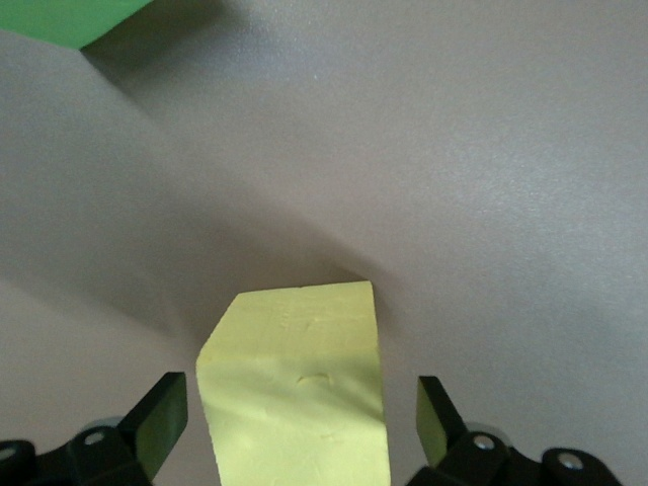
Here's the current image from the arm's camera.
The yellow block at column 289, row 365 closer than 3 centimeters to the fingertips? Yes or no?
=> no
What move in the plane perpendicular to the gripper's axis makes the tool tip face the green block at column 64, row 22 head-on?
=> left by 8.1 centimeters, then up by 14.2 centimeters
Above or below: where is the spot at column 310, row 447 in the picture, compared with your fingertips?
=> below
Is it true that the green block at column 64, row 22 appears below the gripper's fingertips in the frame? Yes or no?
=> no
